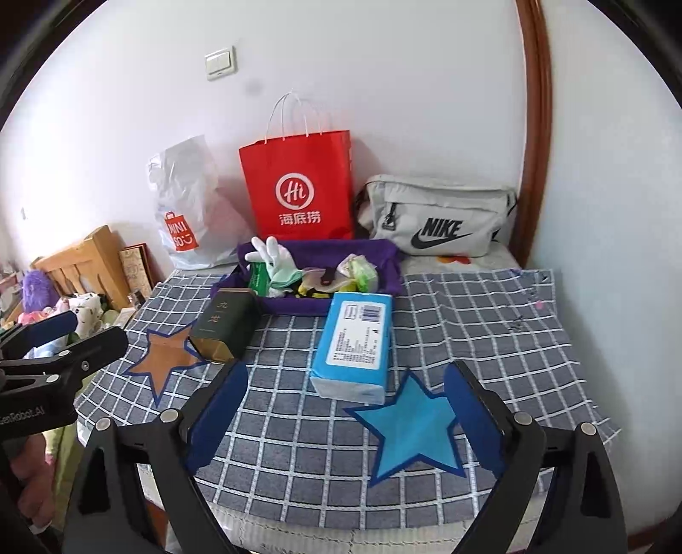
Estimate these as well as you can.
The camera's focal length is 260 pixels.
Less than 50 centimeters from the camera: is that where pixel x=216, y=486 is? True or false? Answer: True
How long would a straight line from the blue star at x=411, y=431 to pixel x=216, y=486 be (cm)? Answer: 25.6 centimeters
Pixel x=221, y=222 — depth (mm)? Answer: 542 millimeters
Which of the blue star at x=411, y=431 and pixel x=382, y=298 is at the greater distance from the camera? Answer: Pixel x=382, y=298
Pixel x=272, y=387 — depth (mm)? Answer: 350 millimeters
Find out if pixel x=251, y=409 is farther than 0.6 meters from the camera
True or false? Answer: False
